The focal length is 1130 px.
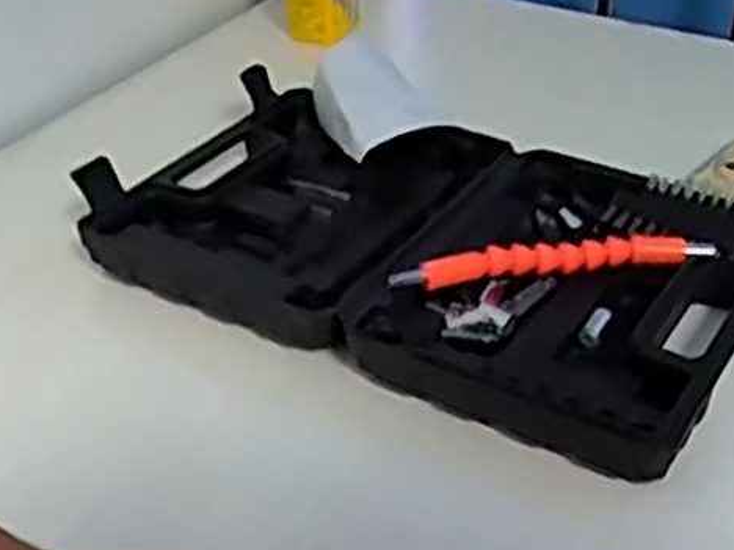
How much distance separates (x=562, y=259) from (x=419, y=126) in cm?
15.8

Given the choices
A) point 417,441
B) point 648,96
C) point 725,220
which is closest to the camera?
point 417,441

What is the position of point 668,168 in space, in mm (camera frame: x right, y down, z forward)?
(291, -103, 1086)

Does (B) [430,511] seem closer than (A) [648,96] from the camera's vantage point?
Yes

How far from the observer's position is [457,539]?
542 millimetres

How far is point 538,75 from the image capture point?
1060mm

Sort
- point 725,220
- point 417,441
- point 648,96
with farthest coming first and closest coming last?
point 648,96 → point 725,220 → point 417,441

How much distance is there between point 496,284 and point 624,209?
8.6cm

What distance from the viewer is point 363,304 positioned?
556 mm

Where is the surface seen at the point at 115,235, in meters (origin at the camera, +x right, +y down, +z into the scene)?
(-0.136, -0.021, 0.616)

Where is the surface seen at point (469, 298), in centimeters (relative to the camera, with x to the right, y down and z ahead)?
(5.4, 1.2, 59.0)

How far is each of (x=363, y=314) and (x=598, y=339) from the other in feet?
0.39

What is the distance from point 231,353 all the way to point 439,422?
0.12m

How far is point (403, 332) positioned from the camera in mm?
538

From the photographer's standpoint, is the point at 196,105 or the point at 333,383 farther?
the point at 196,105

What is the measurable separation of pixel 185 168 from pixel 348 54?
0.430 ft

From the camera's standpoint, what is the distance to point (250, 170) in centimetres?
69.7

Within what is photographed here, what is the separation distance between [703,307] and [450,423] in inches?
6.42

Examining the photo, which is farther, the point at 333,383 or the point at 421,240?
the point at 421,240

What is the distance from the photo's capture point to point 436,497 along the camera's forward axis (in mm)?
543

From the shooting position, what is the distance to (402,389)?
0.54m

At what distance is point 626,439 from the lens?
47.2 centimetres

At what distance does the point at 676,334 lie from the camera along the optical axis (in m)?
0.61
